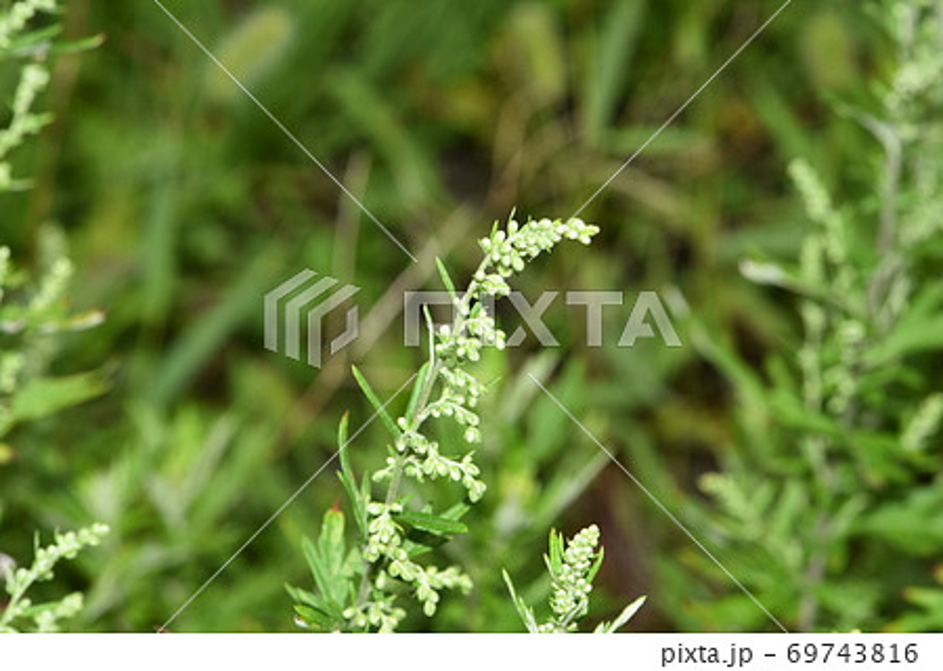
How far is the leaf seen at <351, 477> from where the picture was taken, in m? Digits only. 0.403
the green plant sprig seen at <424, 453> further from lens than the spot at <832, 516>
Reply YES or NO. NO
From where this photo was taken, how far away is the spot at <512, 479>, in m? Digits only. 0.556
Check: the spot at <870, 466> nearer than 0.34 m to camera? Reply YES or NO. NO
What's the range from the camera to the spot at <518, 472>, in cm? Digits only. 55.7
